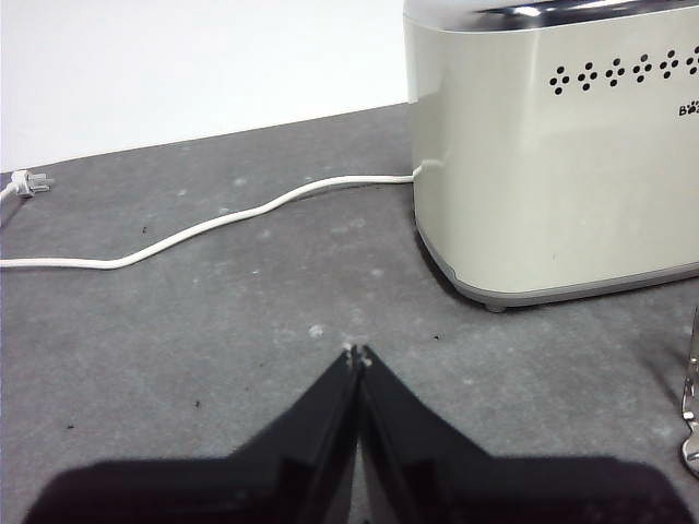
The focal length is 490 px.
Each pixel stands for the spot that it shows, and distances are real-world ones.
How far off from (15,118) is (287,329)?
1.950ft

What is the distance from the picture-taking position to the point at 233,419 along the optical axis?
0.277 meters

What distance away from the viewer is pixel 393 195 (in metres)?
0.490

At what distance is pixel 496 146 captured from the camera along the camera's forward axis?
251mm

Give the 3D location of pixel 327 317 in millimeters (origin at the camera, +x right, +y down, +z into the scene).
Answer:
(-21, 38, 342)

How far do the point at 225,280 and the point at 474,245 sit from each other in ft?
0.679

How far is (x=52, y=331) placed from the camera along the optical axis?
0.369m

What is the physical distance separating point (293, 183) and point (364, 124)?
0.197 meters

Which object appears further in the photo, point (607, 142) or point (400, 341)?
point (400, 341)

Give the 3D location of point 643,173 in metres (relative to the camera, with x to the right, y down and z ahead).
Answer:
(0.148, -0.046, 0.258)

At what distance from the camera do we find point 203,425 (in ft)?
0.907

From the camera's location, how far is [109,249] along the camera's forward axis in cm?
47.0

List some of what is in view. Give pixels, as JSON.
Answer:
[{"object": "white cable", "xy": [208, 225]}]

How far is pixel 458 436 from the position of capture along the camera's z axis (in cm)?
8.6

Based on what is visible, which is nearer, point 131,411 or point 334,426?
point 334,426

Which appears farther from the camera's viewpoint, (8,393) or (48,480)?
(8,393)

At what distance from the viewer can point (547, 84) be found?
0.751ft

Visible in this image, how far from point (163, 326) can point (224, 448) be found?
128mm
